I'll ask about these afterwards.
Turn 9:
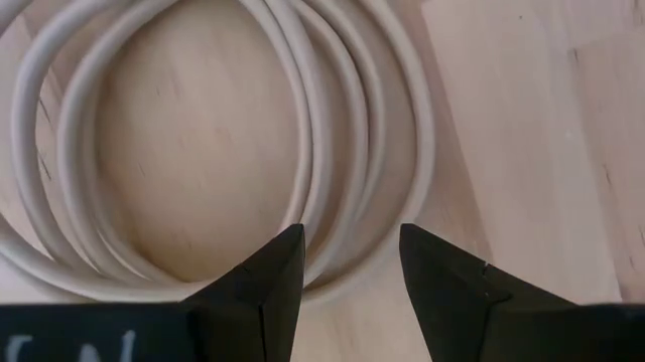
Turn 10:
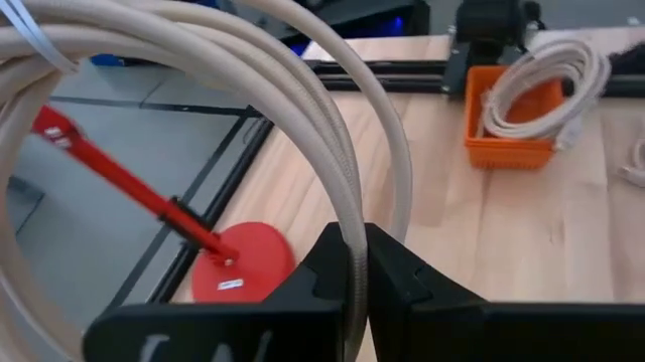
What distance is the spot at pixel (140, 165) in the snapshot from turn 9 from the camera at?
I'd estimate 12.8 cm.
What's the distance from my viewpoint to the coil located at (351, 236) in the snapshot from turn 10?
I'd say 9.0 cm.
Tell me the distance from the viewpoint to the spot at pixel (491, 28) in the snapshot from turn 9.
Close to 11.8 cm.
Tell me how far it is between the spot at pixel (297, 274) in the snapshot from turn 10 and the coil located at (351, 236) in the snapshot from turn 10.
It comes to 2.4 cm.
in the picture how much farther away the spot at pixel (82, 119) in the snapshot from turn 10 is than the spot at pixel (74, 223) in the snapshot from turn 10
82.0 cm.
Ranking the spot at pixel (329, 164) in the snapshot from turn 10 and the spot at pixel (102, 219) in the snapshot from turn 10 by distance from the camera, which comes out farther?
I'd go with the spot at pixel (102, 219) in the snapshot from turn 10.
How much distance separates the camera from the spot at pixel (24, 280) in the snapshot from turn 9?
Depth: 12.4 cm.
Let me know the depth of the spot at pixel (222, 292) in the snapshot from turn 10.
Somewhere near 42.9 cm.
